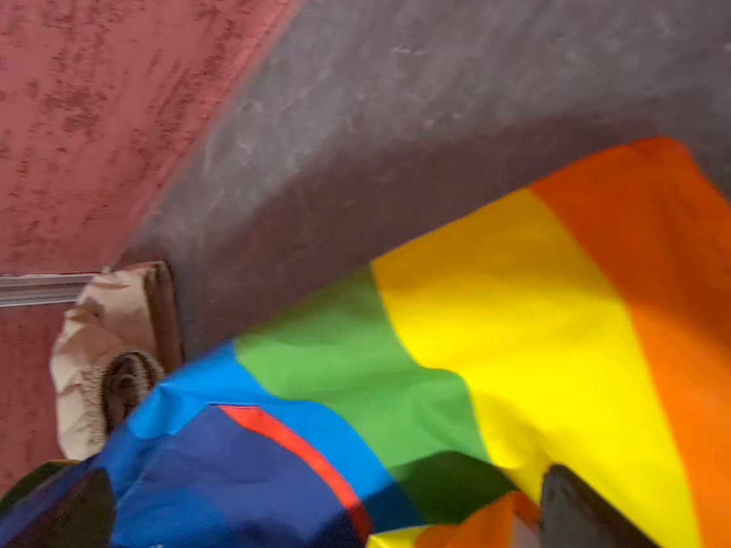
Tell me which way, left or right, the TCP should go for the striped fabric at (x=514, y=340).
right
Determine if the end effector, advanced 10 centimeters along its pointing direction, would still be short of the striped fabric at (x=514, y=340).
no
